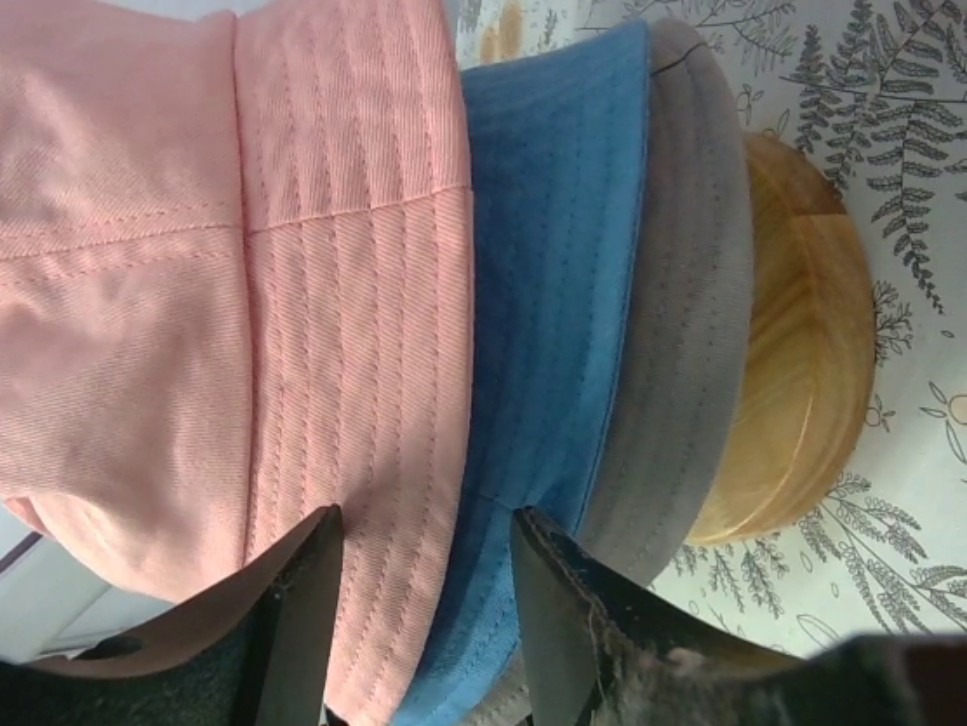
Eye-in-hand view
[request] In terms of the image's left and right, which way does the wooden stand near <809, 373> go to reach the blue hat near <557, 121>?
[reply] left
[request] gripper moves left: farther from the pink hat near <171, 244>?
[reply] no
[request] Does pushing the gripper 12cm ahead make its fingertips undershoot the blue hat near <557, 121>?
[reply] no
